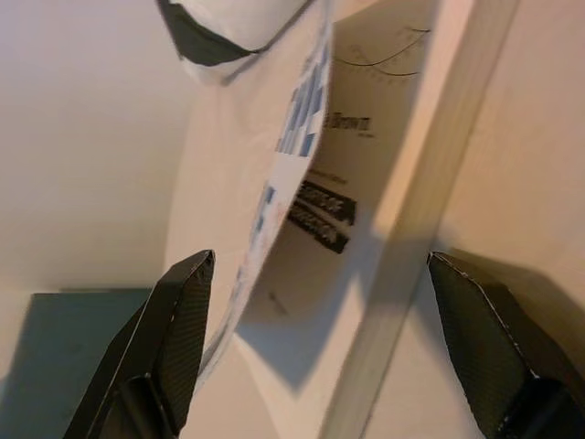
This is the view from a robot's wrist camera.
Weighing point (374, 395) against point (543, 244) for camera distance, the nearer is point (543, 244).
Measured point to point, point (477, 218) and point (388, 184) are three centimetres apart.
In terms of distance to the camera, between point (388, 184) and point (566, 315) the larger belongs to point (388, 184).
